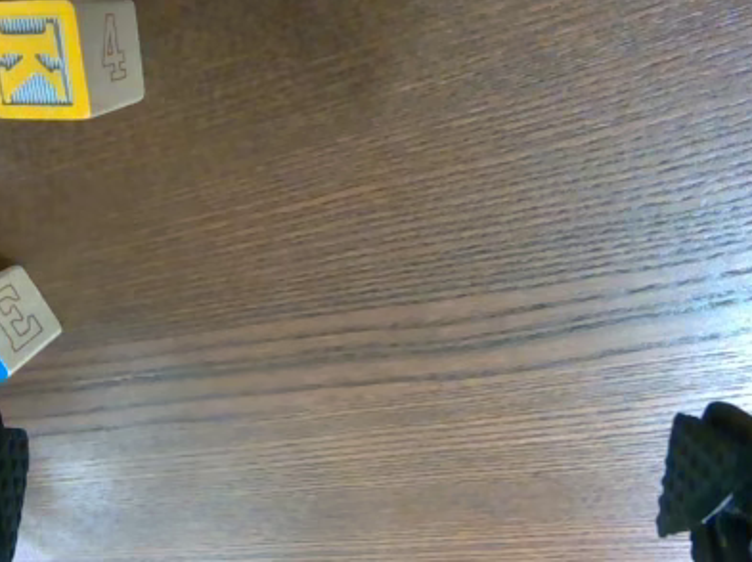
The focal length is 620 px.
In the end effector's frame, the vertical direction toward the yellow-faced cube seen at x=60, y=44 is up.
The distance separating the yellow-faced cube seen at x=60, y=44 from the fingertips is 11.7 cm.
